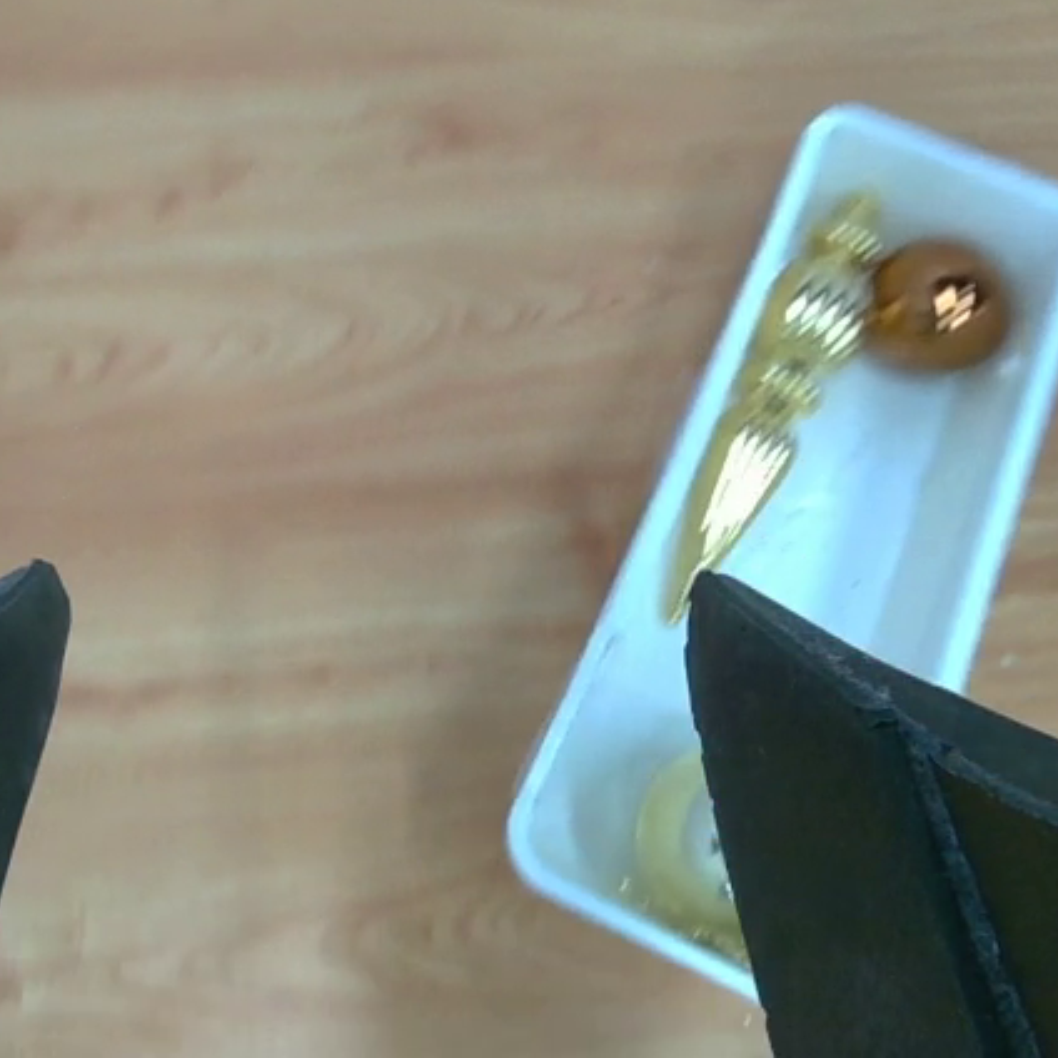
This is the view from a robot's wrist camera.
The brown faceted ball @ 939,290 is at a depth of 14.1 inches.
A grasp on the brown faceted ball @ 939,290 requires a jaw opening of about 1.7 inches.
